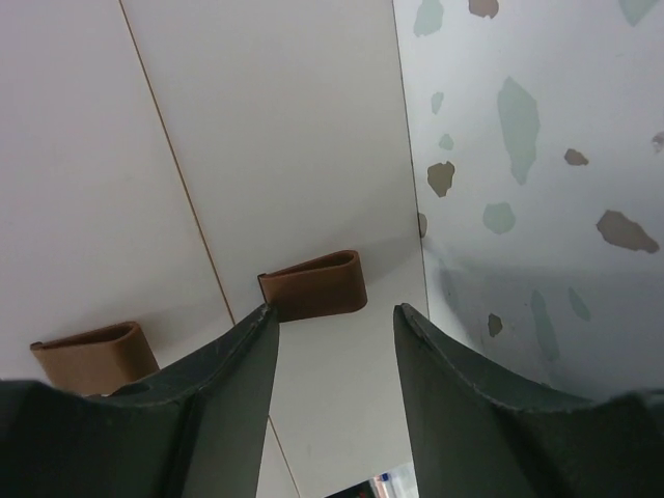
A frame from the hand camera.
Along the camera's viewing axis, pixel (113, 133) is 11.4 centimetres out.
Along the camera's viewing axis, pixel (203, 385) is 7.0 centimetres out.
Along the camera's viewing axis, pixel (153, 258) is 13.0 centimetres out.
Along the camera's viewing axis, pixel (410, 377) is 11.2 centimetres out.
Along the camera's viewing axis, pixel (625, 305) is 7.2 centimetres out.
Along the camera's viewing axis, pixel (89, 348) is 12.5 centimetres out.
